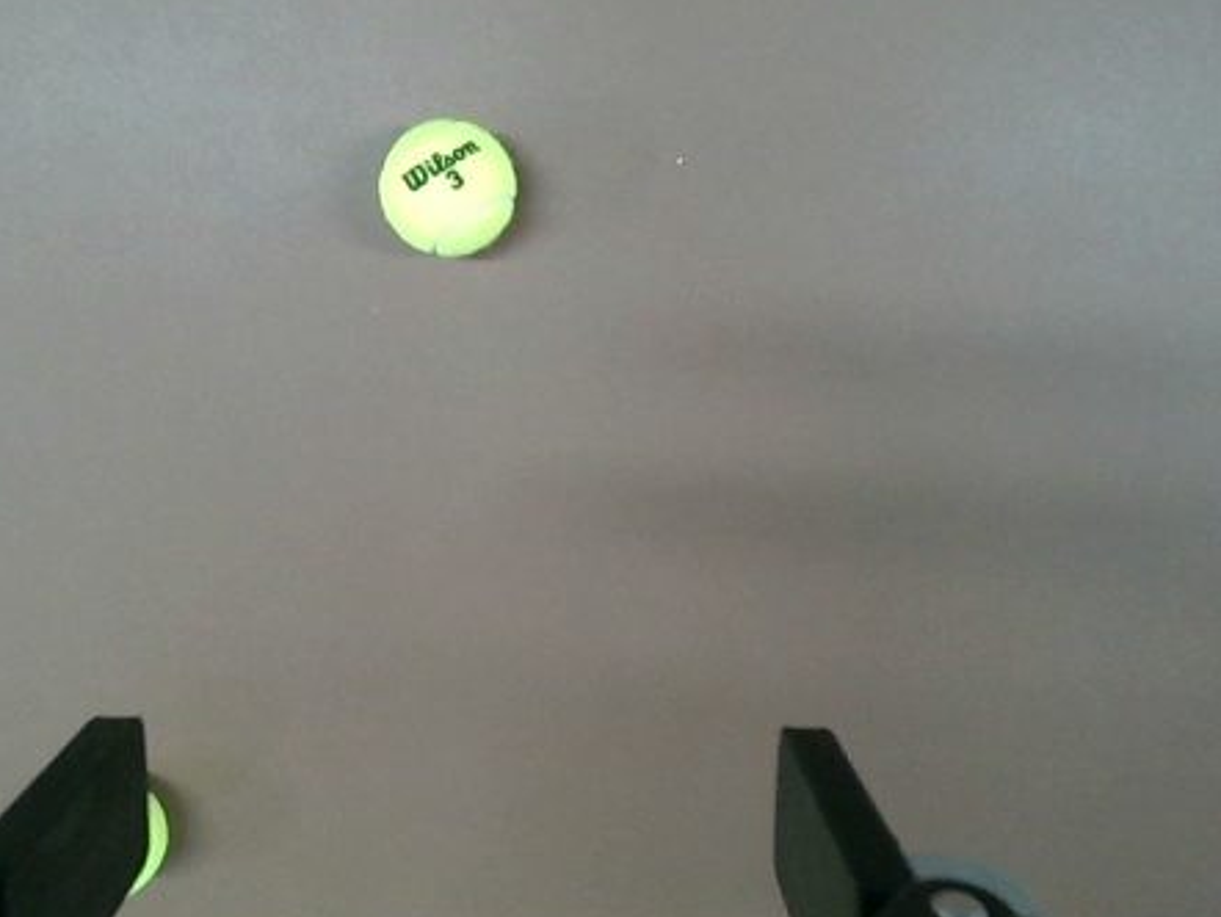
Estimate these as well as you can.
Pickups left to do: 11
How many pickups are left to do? 11 pickups
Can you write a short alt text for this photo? A yellow-green Wilson tennis ball rests on a plain grey surface, with black gripper fingers at the bottom edge.
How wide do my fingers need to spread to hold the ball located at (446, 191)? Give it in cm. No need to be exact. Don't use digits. seven centimetres
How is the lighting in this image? The lighting is soft and a little uneven, with faint shadows across the grey surface.
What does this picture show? It shows a view from a gripper over a grey surface, with one tennis ball in full view, another bright green object partly hidden behind the left finger, and part of a pale round object near the right finger.
